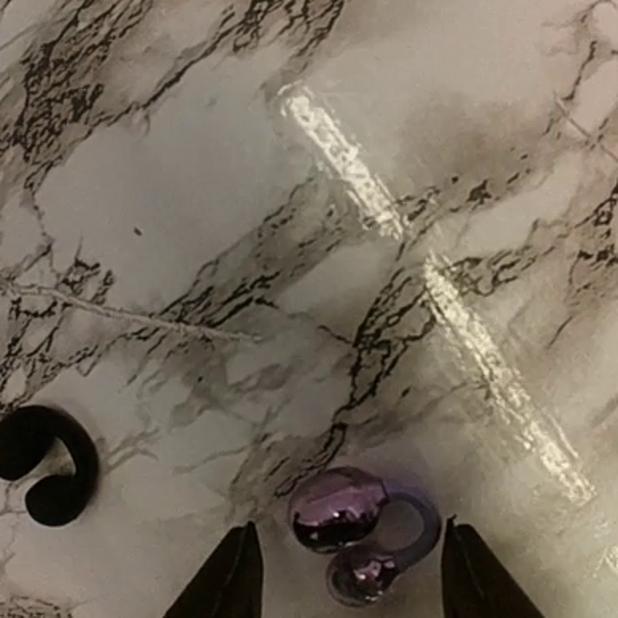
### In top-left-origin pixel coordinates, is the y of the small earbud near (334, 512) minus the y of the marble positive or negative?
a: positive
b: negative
a

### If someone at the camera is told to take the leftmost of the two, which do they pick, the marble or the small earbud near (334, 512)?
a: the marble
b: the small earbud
b

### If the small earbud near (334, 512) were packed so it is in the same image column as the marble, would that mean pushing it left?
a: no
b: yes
a

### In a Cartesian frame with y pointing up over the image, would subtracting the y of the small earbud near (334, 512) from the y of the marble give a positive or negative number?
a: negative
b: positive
b

